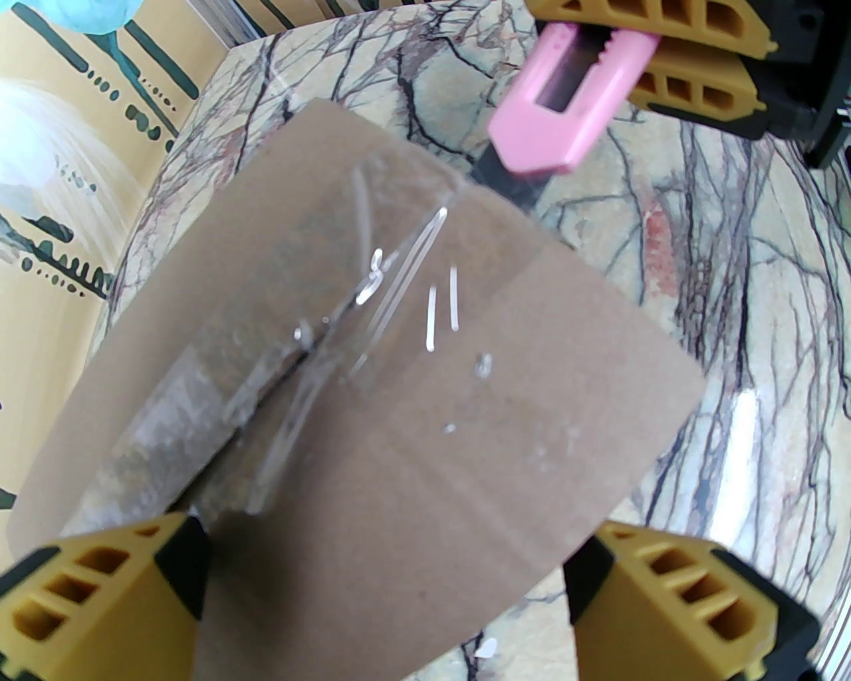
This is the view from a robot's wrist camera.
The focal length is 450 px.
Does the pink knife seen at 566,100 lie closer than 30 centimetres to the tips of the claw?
yes

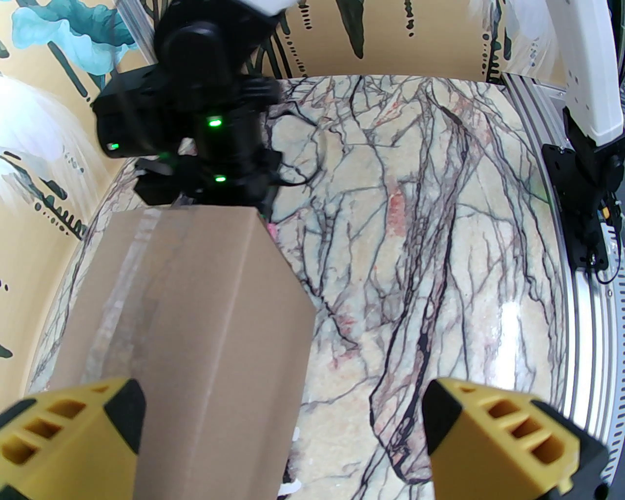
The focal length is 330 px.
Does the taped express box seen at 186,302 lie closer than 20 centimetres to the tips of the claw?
yes

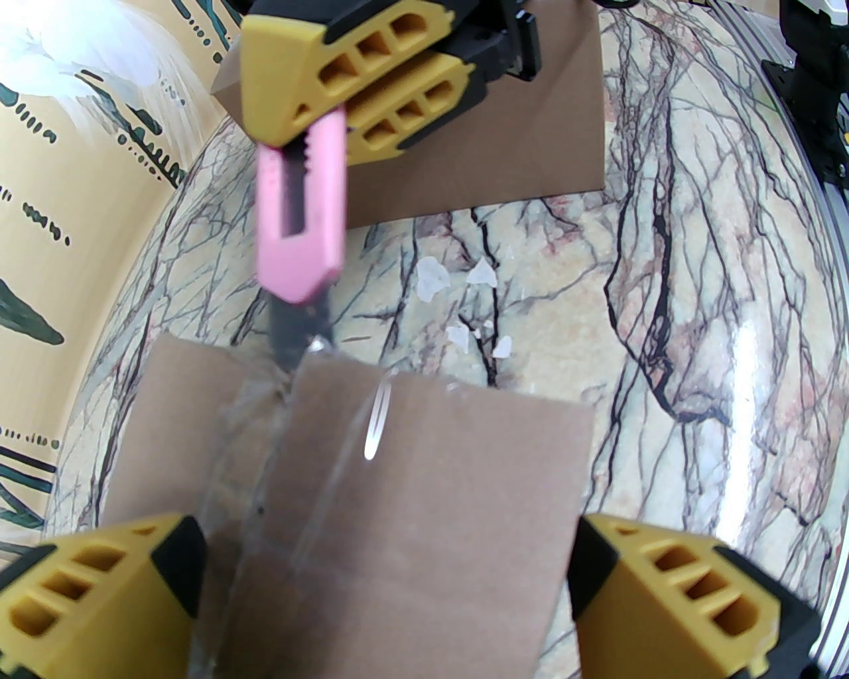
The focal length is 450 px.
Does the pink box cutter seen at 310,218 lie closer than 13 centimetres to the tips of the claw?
yes

